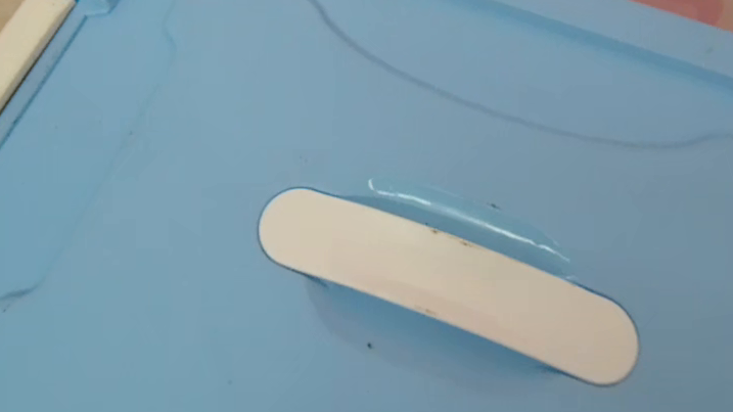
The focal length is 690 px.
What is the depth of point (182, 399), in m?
0.19
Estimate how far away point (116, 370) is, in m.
0.19
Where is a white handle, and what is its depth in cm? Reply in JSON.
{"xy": [339, 240], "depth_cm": 20.7}
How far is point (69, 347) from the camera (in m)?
0.19
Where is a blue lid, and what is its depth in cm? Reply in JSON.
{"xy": [46, 373], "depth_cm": 18.7}
